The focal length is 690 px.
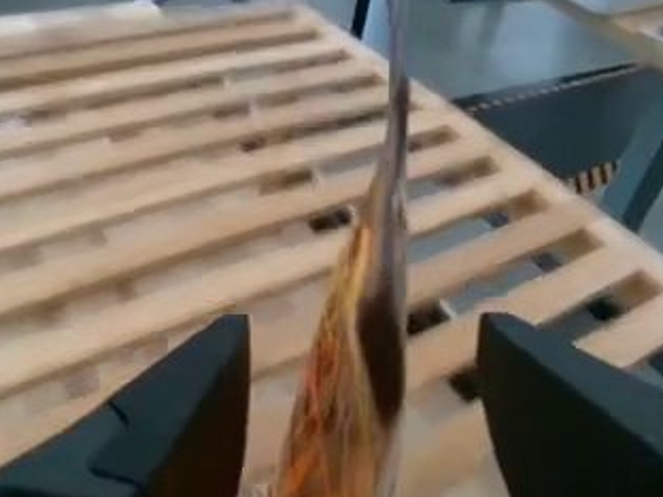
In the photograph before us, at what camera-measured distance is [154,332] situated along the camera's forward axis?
0.656ft

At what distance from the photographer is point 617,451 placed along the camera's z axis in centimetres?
7.1

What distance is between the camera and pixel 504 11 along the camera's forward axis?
2.96 m

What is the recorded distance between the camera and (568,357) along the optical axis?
0.296 ft

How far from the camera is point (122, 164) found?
0.842 feet

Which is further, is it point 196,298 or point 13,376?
point 196,298

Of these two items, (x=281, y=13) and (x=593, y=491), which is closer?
(x=593, y=491)

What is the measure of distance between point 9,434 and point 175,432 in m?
0.12

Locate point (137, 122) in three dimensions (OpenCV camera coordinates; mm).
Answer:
(-81, -53, 281)

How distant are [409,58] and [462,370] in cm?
237.6

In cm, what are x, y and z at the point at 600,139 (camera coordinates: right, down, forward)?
(83.6, -34.3, 217.6)

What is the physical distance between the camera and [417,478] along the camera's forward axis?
0.549 feet

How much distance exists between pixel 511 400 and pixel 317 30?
32.1cm

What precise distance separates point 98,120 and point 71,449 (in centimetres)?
23.7

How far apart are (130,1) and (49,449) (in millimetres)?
2723

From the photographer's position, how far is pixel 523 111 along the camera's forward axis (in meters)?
2.22

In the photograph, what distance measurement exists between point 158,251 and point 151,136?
0.07 meters

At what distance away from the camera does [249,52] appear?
358 millimetres

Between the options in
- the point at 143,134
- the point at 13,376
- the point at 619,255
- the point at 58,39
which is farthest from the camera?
the point at 58,39

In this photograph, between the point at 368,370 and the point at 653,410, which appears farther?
the point at 368,370

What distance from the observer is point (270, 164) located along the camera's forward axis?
0.27 metres

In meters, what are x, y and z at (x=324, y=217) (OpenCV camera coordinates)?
(-0.003, -0.012, 0.258)

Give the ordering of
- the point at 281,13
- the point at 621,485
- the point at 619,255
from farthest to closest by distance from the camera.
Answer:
the point at 281,13 > the point at 619,255 > the point at 621,485
